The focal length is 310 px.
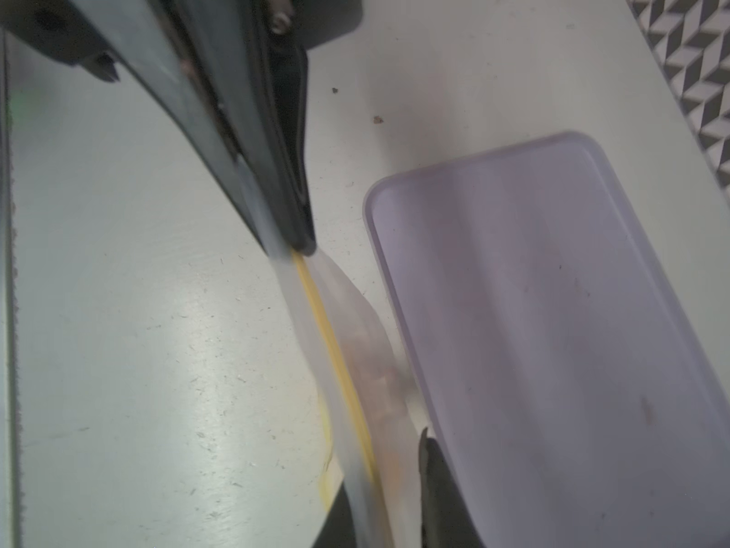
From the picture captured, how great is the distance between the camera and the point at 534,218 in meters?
0.328

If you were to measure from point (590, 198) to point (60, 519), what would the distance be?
0.545 m

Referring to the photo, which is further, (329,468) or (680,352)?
(680,352)

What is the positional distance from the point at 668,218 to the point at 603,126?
12.7 centimetres

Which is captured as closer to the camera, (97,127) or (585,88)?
(97,127)

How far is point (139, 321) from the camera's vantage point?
25.6cm

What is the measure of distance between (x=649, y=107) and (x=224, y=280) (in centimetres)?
55.4

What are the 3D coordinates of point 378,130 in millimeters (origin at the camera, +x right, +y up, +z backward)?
(15, 145, -338)

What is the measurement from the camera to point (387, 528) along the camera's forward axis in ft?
0.204

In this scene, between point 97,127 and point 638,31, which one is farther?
point 638,31

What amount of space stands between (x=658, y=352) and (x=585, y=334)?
0.265 feet

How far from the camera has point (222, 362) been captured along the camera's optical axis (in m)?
0.254

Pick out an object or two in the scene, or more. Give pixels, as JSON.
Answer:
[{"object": "bag", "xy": [344, 332]}]

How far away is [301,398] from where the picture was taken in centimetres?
25.2

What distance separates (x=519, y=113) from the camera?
14.55 inches

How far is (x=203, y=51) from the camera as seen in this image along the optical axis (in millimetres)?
73

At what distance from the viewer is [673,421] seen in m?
0.286

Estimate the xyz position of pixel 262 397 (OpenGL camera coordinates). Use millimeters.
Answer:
(-84, -95, -250)
